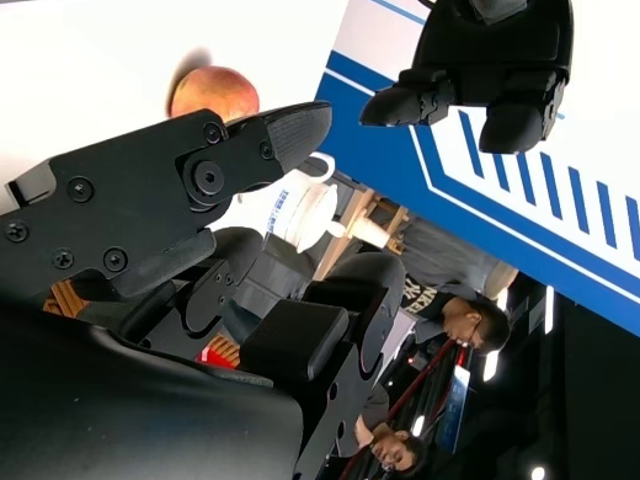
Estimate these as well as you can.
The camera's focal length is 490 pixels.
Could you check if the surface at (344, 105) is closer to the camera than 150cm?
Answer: yes
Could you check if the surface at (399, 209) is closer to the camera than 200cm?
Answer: yes
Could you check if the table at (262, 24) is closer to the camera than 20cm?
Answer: no
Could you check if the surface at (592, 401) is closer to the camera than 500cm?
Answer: yes
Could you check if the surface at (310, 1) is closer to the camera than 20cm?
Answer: no
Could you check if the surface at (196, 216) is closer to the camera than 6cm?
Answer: no
